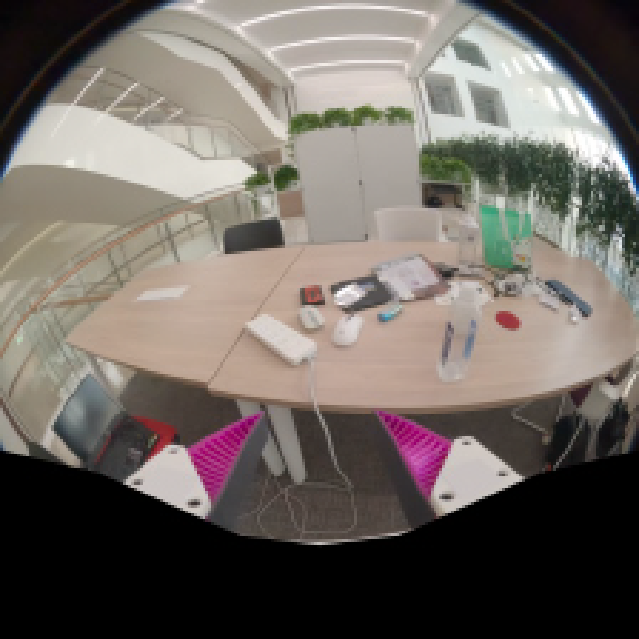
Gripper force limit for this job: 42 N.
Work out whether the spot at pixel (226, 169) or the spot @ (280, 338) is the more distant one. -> The spot at pixel (226, 169) is the farther one.
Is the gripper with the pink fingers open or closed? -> It is open
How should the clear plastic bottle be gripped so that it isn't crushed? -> Gently, around its sides
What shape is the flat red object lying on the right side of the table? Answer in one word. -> Round
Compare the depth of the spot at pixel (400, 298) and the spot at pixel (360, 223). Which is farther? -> The spot at pixel (360, 223) is the more distant one.
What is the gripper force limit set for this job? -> 42 N
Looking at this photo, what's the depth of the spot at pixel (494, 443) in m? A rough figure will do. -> Looks like 1.1 m.
